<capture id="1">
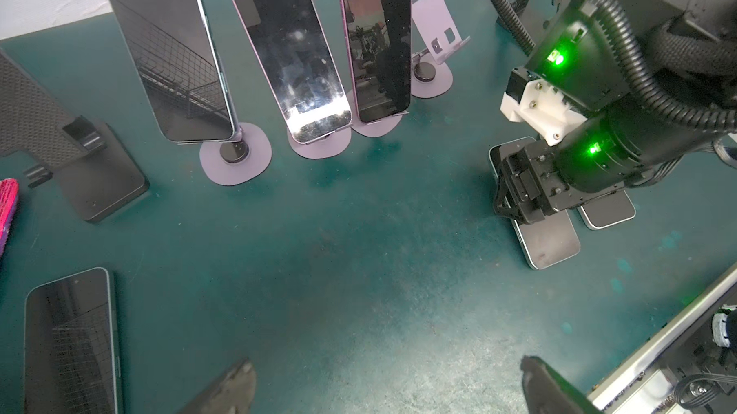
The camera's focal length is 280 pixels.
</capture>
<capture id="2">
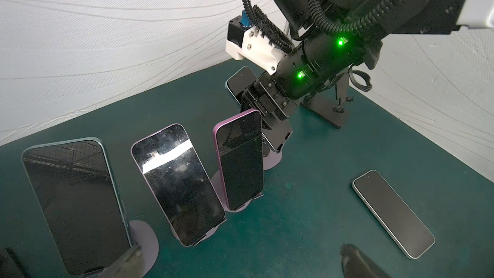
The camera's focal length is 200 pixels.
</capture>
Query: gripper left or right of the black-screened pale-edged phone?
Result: Left.
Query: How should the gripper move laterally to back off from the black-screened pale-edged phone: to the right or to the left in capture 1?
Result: Right.
